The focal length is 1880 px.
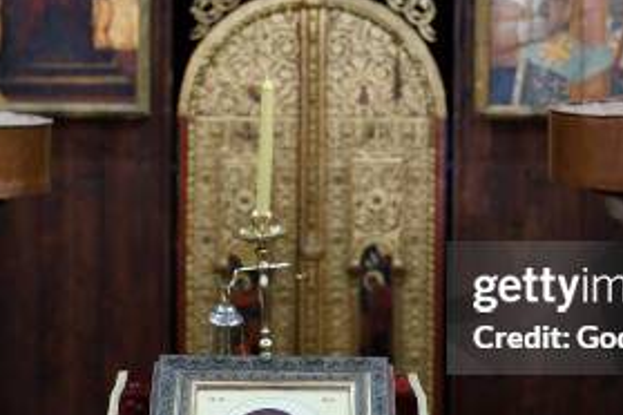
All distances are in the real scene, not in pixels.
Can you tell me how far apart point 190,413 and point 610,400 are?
7.10 feet

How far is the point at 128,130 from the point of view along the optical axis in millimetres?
5199

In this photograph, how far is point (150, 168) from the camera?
522cm

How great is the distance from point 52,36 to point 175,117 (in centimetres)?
40

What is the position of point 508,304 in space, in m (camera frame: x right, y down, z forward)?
(0.57, 0.28, 5.44)

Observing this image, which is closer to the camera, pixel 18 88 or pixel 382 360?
pixel 382 360

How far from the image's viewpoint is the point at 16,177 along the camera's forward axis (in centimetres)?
386

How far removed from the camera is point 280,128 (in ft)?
17.3

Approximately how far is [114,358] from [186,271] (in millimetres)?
314

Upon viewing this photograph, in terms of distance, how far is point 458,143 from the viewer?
520 centimetres

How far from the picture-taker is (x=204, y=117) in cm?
523

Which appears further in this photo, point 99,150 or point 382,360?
point 99,150

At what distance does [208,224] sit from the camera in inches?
208

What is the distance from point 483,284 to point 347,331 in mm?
407

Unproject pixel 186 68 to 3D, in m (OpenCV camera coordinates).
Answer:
(-0.35, -0.39, 5.20)

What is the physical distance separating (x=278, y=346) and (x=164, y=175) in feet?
1.94

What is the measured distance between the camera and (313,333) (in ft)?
17.5

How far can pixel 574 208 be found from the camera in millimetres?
5228

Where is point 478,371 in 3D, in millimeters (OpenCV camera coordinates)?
(472, 462, 5316)

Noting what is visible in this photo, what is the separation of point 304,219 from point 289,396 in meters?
1.83

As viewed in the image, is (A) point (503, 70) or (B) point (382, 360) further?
(A) point (503, 70)
